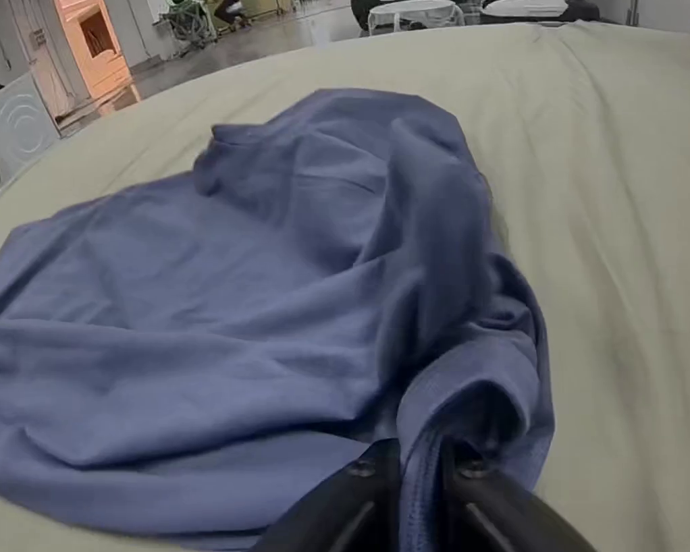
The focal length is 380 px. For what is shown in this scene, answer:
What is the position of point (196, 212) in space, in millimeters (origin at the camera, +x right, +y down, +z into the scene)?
(-108, -45, 265)

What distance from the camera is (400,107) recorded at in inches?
9.77

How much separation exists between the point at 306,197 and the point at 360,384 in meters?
0.114

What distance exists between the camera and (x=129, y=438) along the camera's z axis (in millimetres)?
136

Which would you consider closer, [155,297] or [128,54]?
[155,297]

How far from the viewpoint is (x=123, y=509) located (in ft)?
0.392

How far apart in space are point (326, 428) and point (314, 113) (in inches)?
8.42

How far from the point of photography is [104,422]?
146 millimetres

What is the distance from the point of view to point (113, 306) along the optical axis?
20.5cm

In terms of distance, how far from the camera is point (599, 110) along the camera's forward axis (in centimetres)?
28.5

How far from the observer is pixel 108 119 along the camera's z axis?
2.741ft

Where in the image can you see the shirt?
(225, 313)

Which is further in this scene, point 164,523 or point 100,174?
point 100,174

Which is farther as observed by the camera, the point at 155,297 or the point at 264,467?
the point at 155,297

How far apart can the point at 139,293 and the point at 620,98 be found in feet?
1.491

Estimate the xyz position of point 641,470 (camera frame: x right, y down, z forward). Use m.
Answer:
(0.104, 0.072, 0.098)

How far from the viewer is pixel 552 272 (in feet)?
0.561

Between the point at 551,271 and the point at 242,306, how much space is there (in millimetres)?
152
